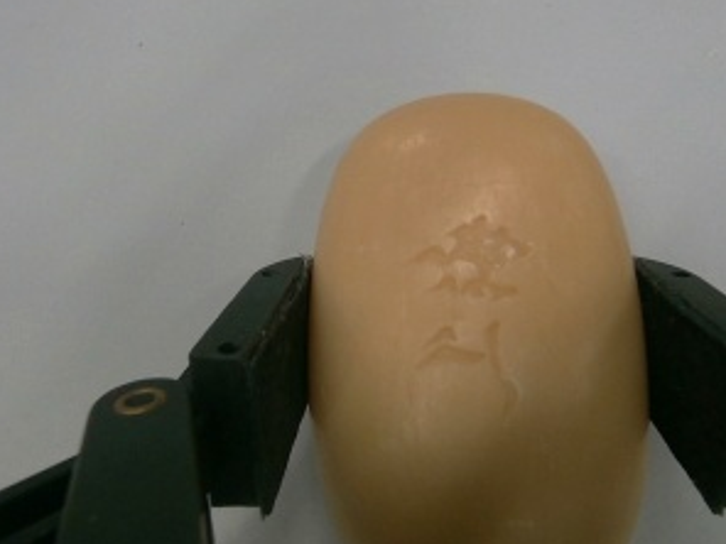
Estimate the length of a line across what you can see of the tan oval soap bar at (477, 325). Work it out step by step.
Real span ~ 5.2 cm
Edges: (312, 325), (641, 325)
Span in the image = 641 - 312 = 329 px
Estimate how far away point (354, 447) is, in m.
0.077
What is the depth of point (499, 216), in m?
0.081
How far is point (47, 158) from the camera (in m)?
0.127
